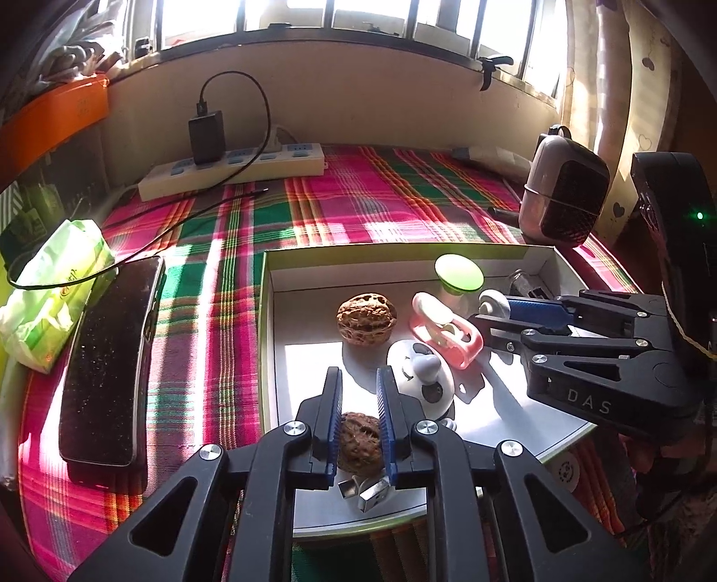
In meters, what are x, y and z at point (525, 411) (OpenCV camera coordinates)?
(0.102, 0.065, 0.137)

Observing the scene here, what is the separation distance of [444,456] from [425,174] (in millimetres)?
393

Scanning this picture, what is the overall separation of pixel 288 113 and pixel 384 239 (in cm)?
31.6

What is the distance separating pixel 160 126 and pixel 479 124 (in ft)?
1.947

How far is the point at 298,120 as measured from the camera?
1.229ft

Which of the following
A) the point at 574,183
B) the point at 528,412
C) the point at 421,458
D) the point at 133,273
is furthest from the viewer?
the point at 574,183

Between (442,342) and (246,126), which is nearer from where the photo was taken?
(442,342)

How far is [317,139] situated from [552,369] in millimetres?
470

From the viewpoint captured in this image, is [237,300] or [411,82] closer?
[237,300]

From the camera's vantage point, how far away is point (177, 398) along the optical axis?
12.3 centimetres

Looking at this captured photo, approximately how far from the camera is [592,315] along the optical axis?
12.6 centimetres

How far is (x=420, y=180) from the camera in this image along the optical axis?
0.349m

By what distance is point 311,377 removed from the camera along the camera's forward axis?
0.467 ft

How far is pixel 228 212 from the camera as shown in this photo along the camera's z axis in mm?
250

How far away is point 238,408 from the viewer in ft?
0.415

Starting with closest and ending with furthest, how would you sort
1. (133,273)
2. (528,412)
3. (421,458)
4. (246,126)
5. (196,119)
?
(421,458), (528,412), (133,273), (196,119), (246,126)

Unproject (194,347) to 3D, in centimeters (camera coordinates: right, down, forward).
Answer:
(-10.0, 2.7, 14.7)

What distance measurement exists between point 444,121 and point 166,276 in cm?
52.0

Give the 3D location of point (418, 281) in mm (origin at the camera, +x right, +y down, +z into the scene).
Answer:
(44, -16, 198)

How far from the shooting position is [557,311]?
0.141 meters

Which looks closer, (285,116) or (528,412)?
(528,412)

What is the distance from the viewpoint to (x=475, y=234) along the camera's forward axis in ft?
0.871

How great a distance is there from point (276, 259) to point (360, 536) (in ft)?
0.513
